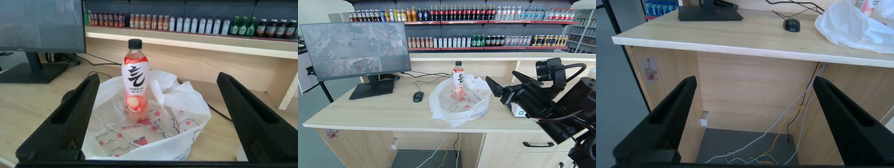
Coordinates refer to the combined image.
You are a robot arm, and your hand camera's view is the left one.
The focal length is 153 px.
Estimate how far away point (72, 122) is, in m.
0.076
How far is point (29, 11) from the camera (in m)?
0.547
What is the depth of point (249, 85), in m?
0.563
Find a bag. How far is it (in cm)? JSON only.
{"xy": [186, 107], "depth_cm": 35.6}
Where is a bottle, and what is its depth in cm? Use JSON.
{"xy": [136, 77], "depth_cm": 33.5}
